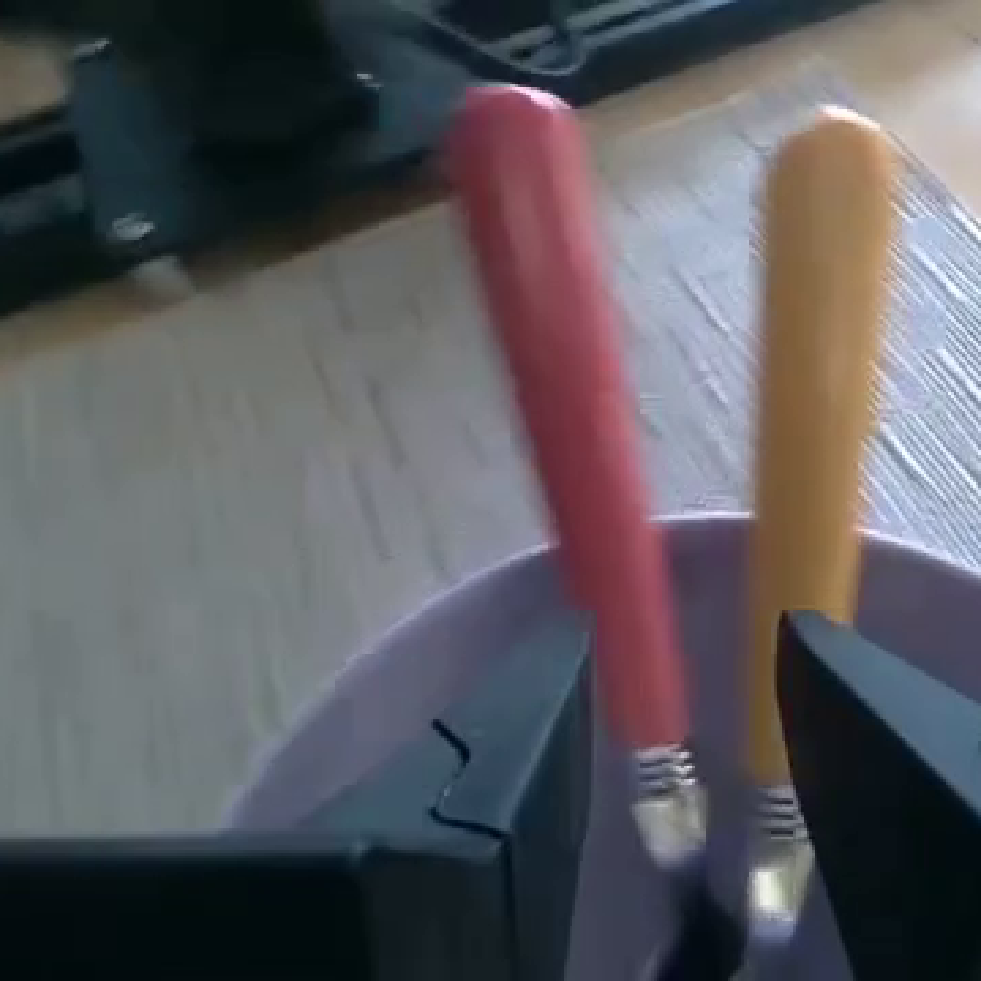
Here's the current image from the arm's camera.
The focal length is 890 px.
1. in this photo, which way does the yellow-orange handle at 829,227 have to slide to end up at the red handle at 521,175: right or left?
left
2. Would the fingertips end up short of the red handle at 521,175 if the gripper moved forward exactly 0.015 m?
yes
